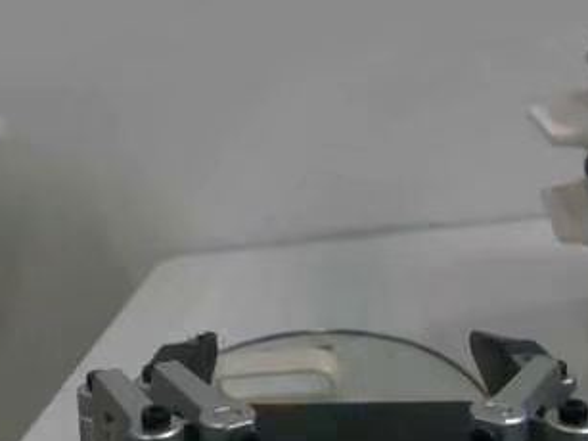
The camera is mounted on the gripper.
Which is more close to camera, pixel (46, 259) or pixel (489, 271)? pixel (489, 271)
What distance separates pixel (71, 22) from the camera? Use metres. 0.705
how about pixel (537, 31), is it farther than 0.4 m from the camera yes
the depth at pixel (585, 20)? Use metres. 0.640
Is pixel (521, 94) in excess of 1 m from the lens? no
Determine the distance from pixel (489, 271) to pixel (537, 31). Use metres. 0.260
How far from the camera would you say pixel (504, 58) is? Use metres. 0.663
